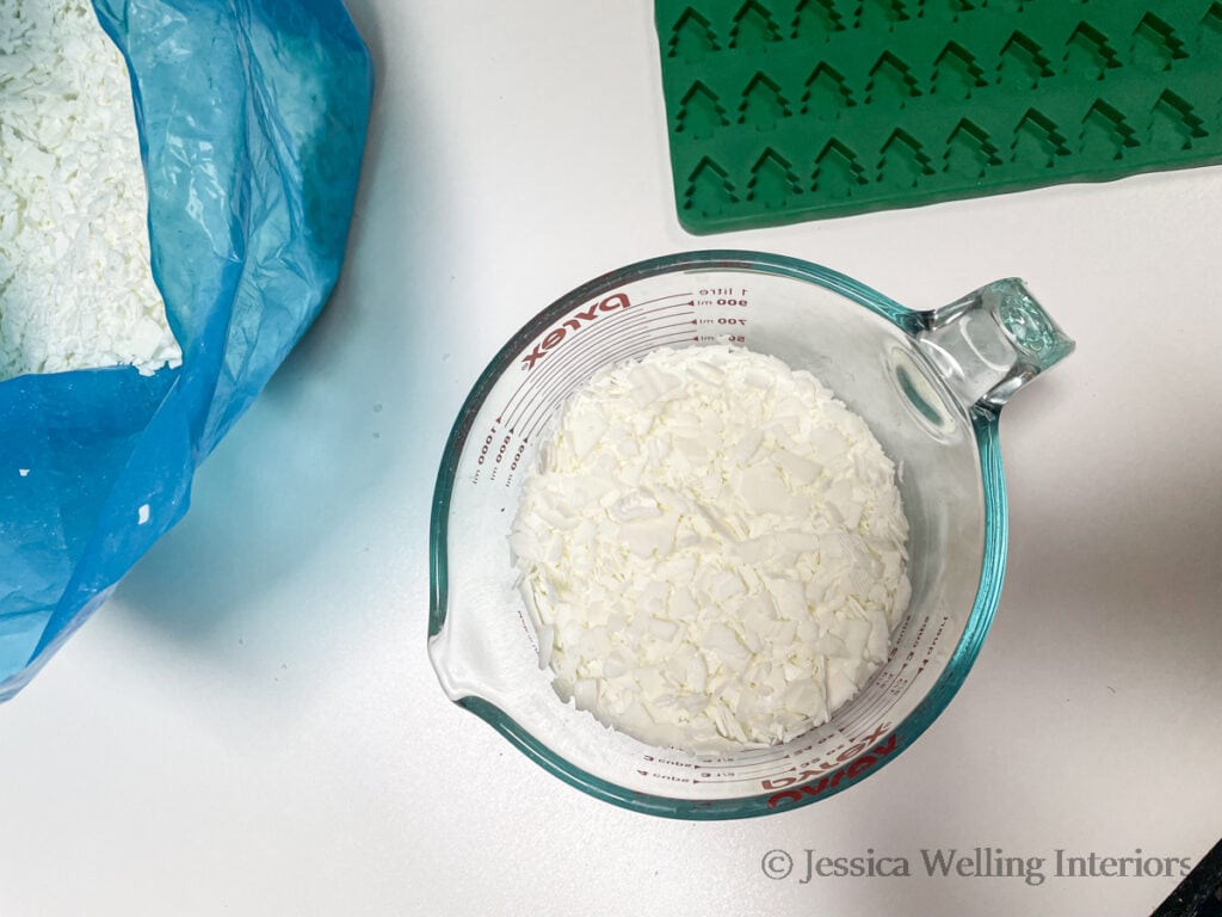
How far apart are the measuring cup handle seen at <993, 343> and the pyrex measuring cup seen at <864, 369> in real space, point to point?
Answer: 4.9 cm.
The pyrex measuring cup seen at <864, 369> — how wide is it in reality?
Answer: 16.2 cm.
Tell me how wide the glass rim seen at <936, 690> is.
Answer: 15.6 cm.
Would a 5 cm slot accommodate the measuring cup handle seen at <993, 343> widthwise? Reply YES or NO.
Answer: YES.
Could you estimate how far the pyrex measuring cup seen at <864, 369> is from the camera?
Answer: 39.1 cm.
